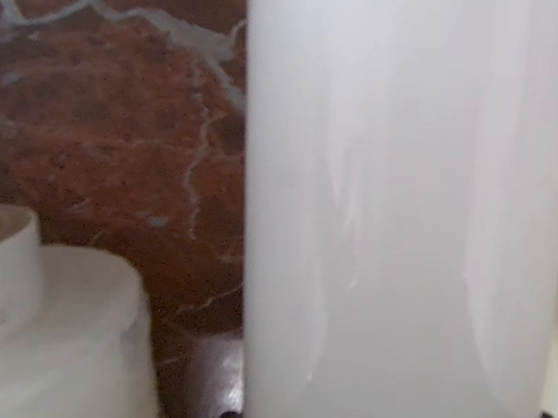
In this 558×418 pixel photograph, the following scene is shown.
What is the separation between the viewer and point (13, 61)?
0.106 meters

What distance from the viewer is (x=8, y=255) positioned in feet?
0.262

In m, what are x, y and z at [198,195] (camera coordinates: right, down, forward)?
(-0.017, -0.003, 0.112)

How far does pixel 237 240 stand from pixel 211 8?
0.048 m

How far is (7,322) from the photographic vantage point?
0.079 metres

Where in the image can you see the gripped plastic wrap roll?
(422,68)

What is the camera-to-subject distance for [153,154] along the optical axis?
0.361ft

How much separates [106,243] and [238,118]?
3.9 centimetres

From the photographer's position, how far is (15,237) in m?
0.082

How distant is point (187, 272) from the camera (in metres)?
0.117

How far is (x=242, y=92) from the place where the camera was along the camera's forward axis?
10.6 centimetres

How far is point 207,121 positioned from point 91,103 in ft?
0.076

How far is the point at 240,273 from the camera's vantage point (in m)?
0.117

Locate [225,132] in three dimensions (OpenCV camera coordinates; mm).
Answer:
(-11, -16, 108)
